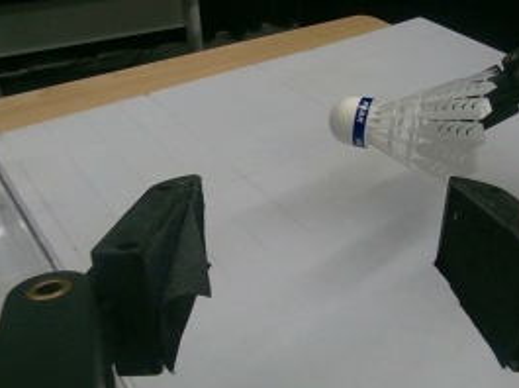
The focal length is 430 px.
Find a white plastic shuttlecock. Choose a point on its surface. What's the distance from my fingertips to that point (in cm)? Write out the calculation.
Where the fingertips would meet: at (321, 217), depth: about 10.8 cm
White plastic shuttlecock: at (424, 128), depth: about 19.9 cm
Ahead = object depth - fingertip depth = 19.9 - 10.8 = 9.1 cm
Right of the fingertips: about 5.2 cm
Down from the fingertips: about -4.6 cm
Distance = sqrt(ahead^2 + right^2 + down^2) = sqrt(9.1^2 + 5.2^2 + (-4.6)^2) = 11.4 cm
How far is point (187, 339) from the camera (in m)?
0.210
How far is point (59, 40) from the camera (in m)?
1.406
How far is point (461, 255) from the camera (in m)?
0.101
